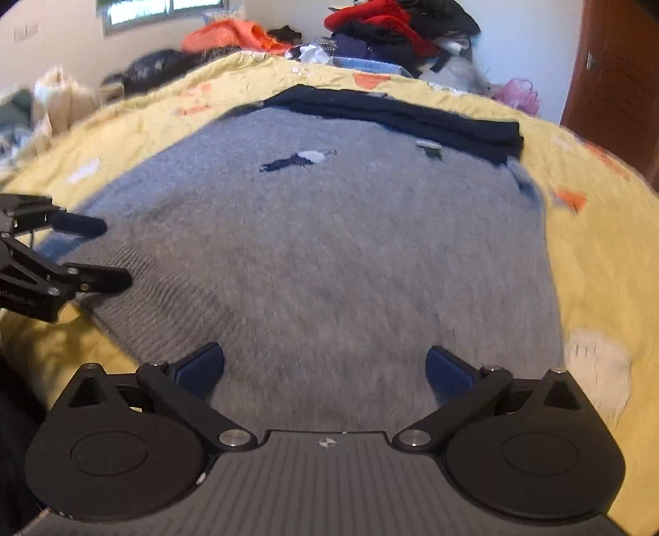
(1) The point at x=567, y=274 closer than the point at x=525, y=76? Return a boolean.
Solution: True
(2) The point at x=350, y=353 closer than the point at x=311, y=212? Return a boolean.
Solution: True
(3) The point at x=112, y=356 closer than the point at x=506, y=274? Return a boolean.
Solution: True
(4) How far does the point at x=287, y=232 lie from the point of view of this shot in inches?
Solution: Around 8.1 inches
